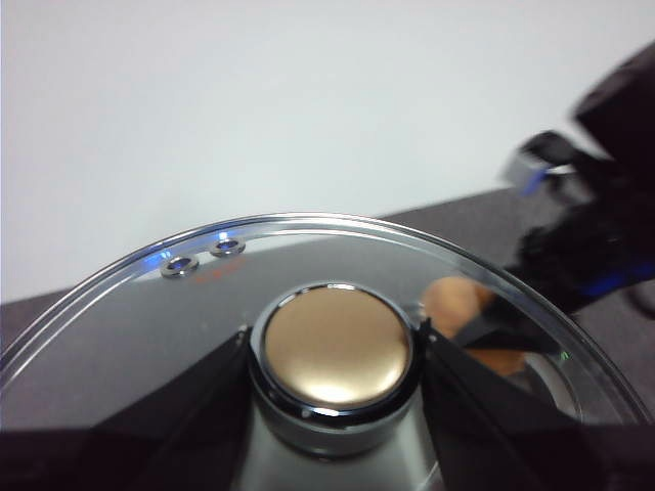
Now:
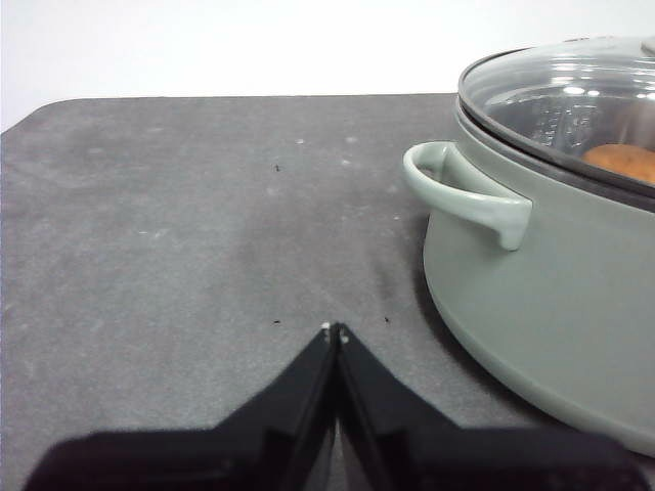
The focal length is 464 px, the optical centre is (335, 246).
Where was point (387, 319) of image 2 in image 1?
out of view
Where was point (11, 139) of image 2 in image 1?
out of view
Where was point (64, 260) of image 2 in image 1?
out of view
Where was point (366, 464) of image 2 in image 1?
on the gripper
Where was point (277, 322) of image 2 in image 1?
out of view
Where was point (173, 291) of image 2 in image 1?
out of view
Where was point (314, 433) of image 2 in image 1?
on the gripper
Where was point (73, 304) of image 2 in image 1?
out of view
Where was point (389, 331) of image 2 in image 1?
out of view
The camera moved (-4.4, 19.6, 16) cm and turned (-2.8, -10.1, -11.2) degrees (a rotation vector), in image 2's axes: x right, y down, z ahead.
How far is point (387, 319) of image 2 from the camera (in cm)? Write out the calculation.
In image 1: out of view, so can't triangulate
Estimated depth ≈ 30.9 cm
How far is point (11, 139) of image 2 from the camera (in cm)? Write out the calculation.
In image 1: out of view, so can't triangulate
Estimated depth ≈ 56.6 cm
